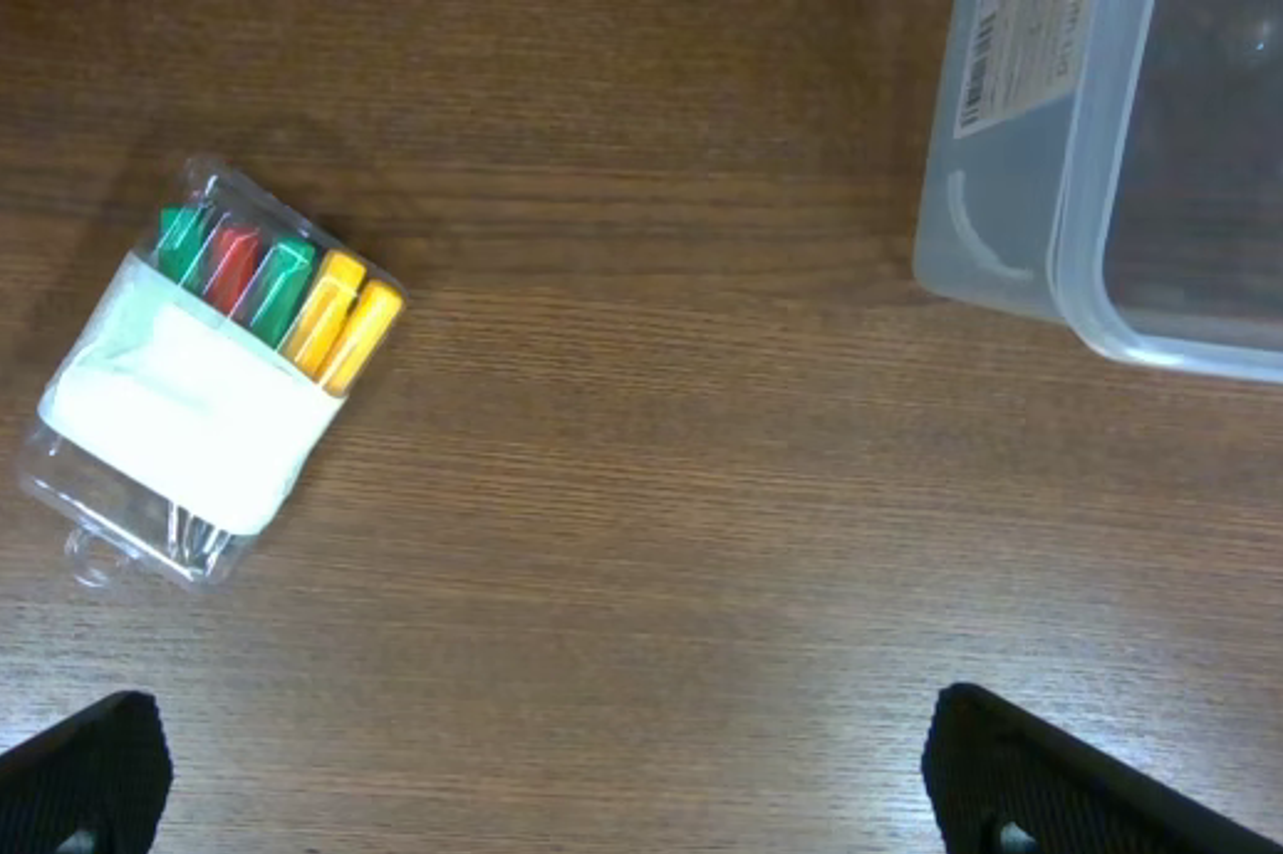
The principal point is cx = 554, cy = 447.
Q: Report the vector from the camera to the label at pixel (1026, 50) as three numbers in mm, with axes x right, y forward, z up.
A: [107, 180, 90]
